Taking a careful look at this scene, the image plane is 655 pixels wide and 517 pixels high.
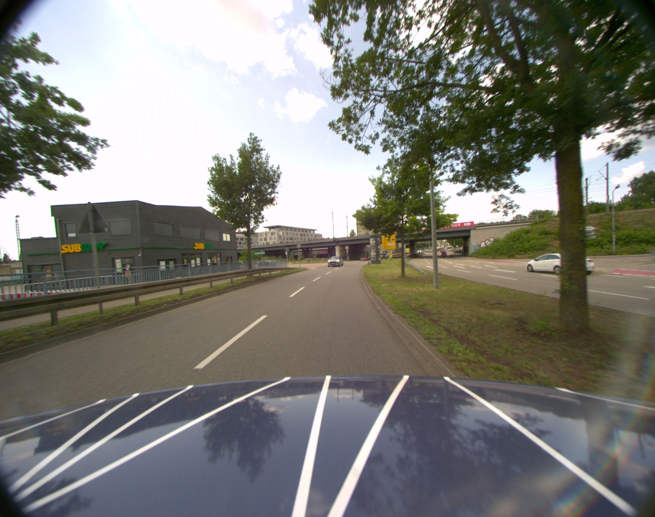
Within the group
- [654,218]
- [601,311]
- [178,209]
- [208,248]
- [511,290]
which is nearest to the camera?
[601,311]

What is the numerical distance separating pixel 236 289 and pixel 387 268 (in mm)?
17848

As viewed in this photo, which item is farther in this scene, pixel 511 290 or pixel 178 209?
pixel 178 209

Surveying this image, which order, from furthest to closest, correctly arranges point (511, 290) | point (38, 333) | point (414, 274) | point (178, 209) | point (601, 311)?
point (178, 209), point (414, 274), point (511, 290), point (601, 311), point (38, 333)

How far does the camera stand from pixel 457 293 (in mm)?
9382

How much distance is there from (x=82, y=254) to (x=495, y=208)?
93.9ft

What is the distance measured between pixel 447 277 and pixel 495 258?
31904mm

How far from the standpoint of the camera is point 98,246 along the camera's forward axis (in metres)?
19.2

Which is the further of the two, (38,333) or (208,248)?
(208,248)

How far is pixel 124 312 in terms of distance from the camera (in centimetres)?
686

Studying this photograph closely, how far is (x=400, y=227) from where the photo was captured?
1478 centimetres

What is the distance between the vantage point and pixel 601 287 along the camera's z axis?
1117 centimetres

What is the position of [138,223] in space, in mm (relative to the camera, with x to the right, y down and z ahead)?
(-15805, -3088, 19119)

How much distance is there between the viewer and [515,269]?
23.0m

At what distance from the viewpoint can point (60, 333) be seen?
15.9ft

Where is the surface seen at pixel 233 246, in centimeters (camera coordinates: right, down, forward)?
(-1479, -226, 3560)

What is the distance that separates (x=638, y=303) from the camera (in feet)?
25.5

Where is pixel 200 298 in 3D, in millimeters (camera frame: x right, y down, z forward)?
(-5061, 1458, 9080)

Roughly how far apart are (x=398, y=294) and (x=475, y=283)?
683 centimetres

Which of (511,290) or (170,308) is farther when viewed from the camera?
(511,290)

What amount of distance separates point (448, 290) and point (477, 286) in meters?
1.97

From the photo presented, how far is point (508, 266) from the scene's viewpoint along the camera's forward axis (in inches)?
1036

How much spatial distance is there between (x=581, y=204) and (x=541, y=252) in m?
44.0
